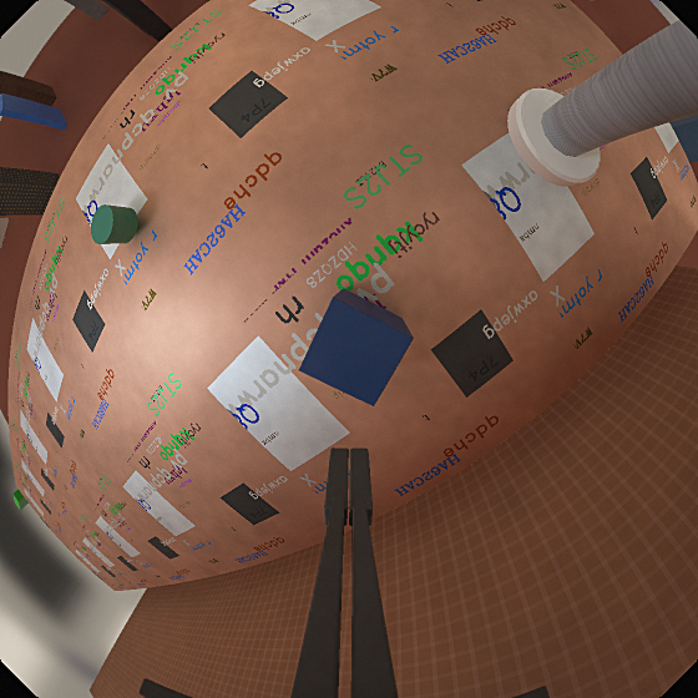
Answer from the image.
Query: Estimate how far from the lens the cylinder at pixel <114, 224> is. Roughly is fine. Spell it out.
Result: Eighteen centimetres
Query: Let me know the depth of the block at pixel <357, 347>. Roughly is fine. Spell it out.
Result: Sixteen centimetres
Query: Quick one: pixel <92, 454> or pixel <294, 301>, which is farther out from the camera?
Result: Pixel <92, 454>
